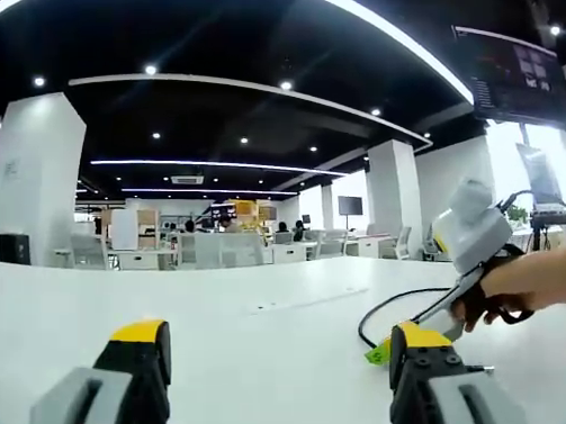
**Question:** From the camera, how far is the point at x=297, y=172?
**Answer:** About 5.70 m.

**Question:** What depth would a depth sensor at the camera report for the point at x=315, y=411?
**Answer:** About 0.14 m.

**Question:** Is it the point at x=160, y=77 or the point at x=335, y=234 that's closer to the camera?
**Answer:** The point at x=160, y=77.

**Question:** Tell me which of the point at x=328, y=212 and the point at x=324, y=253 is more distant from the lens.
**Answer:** The point at x=328, y=212.

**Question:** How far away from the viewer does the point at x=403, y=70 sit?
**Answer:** About 2.42 m.

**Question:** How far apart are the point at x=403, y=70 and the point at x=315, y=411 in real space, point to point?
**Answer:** About 3.43 m.

